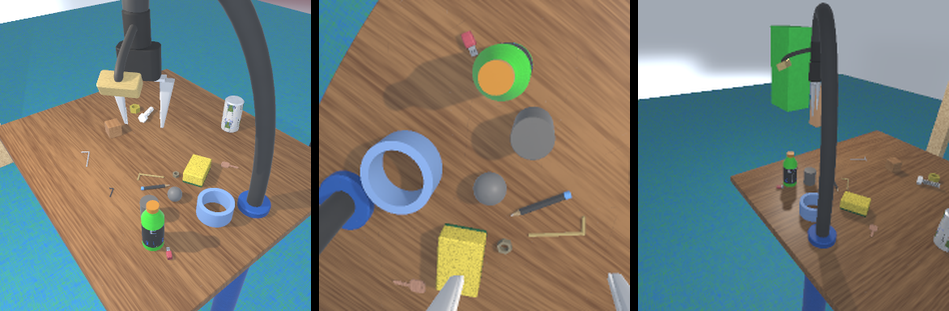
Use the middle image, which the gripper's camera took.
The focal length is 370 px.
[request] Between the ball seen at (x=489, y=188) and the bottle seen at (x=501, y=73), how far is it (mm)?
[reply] 182 mm.
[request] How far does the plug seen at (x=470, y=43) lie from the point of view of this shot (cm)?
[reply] 42.2 cm.
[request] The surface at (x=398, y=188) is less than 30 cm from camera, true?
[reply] No.
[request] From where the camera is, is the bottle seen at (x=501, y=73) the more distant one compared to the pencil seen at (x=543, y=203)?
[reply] No.
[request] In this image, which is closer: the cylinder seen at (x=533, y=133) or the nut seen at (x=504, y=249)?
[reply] The cylinder.
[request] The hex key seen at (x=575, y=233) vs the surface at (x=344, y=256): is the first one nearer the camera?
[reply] Yes.
